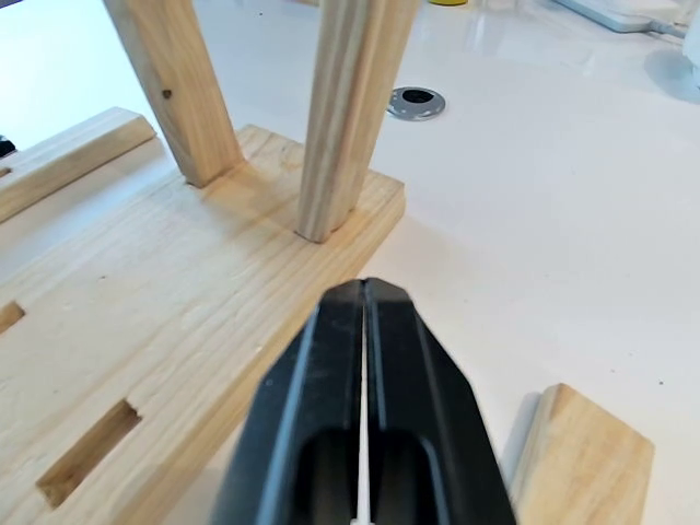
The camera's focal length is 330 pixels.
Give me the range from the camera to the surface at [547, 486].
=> 4.5 in.
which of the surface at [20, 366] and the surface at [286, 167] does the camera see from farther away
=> The surface at [286, 167].
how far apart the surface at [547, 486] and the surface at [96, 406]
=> 6.5 in.
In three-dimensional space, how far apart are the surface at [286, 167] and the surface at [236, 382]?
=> 5.6 in.
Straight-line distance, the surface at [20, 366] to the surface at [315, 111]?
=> 6.3 in.
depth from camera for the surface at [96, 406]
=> 4.9 in.
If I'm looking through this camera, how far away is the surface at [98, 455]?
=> 4.7 in.
